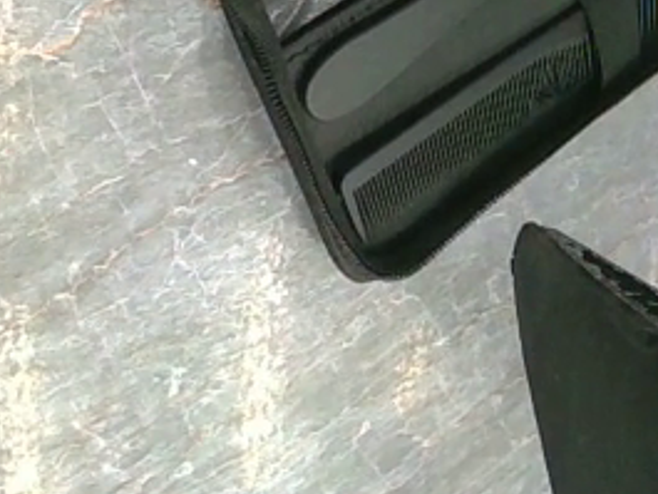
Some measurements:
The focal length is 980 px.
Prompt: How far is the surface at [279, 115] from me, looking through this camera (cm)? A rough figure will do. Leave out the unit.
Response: 24

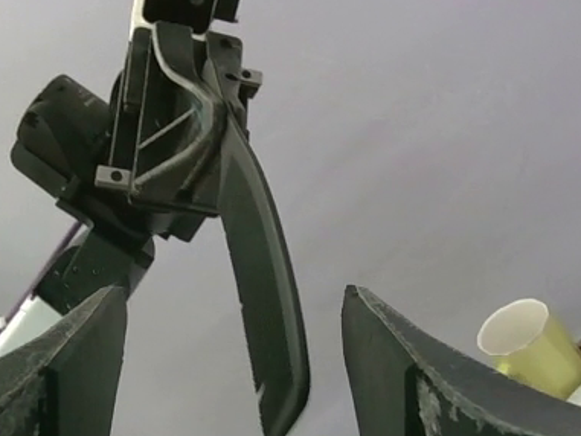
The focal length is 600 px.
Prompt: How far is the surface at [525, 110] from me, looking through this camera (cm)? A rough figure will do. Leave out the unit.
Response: 74

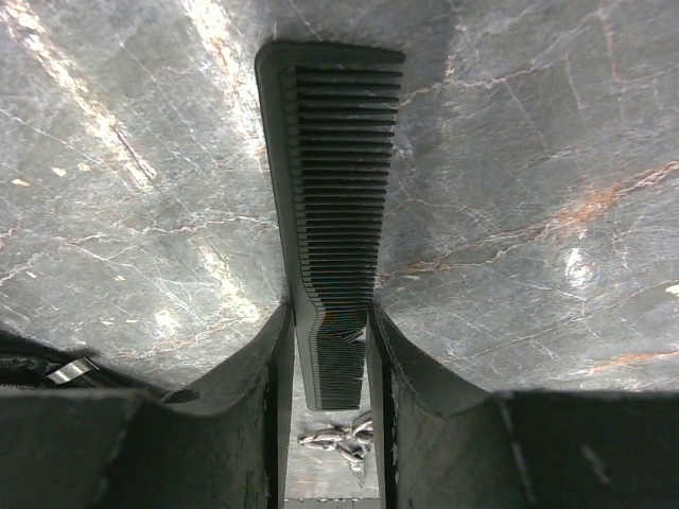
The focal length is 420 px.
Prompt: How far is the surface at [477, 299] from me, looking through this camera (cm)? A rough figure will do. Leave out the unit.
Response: 14

